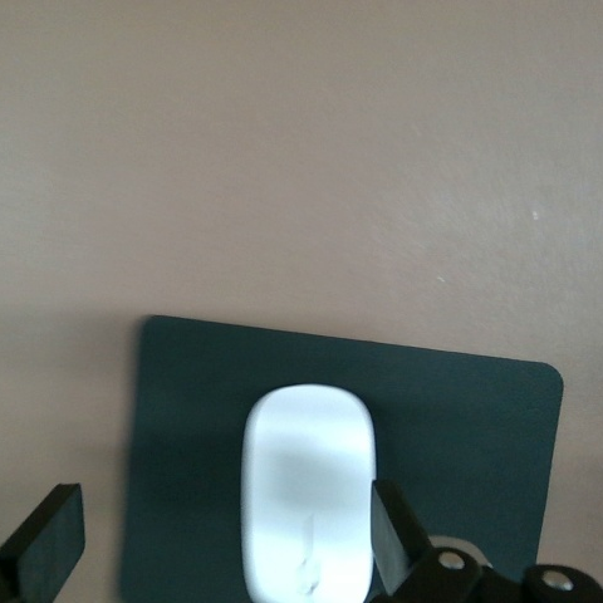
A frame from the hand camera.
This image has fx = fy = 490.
Is it a move to the right to line the TCP up with the white mouse at (309, 491)? (yes/no)
yes
How far ahead of the fingertips is the white mouse at (309, 491), measured along the gripper's pointing direction?
6.8 centimetres
To have my jaws aim straight at the white mouse at (309, 491), which way in my camera view: up or down?
down
